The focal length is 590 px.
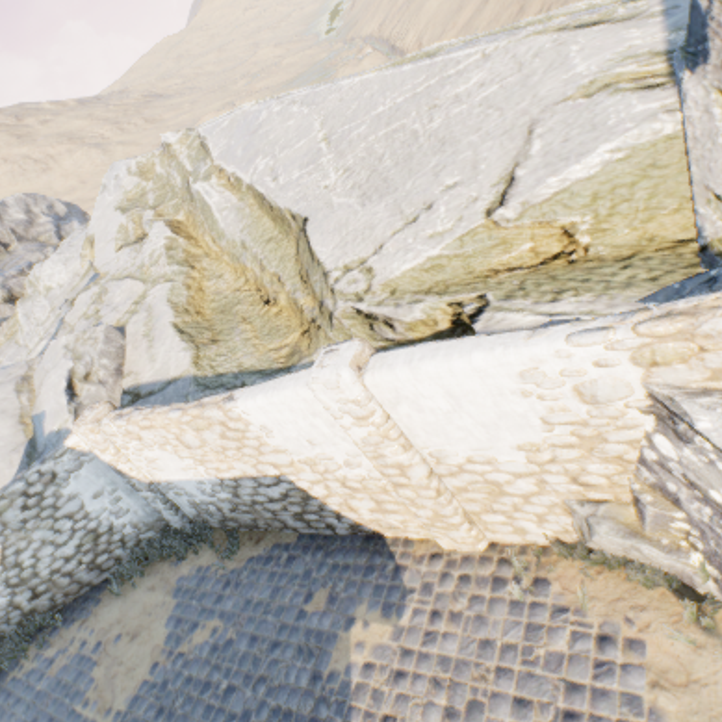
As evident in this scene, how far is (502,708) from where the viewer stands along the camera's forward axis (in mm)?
6853

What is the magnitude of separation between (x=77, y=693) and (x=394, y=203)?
398 inches

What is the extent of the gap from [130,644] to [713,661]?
29.3 ft

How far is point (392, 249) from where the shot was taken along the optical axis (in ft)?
30.3

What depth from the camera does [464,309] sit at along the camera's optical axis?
7897mm

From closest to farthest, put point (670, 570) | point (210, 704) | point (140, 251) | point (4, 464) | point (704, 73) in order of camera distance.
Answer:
1. point (704, 73)
2. point (670, 570)
3. point (210, 704)
4. point (4, 464)
5. point (140, 251)

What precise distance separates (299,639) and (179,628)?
281cm

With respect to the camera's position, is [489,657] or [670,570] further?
[489,657]

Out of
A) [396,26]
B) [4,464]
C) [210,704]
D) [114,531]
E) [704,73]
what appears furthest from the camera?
[396,26]

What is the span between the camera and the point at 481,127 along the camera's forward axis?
29.2 feet

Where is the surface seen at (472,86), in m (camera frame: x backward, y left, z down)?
(-9.32, -1.77, -4.46)

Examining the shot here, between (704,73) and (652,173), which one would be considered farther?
(652,173)

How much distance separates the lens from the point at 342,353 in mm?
7031

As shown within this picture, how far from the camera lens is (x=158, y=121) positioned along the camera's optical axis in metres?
67.8

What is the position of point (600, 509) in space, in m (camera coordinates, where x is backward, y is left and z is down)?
(-6.81, -2.43, 1.47)

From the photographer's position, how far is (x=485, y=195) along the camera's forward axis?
8.43m

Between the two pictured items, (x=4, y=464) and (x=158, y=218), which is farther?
(x=158, y=218)

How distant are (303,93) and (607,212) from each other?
7953mm

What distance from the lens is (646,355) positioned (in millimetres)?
5258

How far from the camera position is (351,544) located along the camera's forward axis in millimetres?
9652

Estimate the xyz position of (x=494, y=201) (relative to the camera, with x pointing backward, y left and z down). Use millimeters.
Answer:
(-8295, -1817, -2264)

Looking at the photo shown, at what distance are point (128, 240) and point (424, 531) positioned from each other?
43.0 ft

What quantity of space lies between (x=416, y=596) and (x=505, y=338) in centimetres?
407
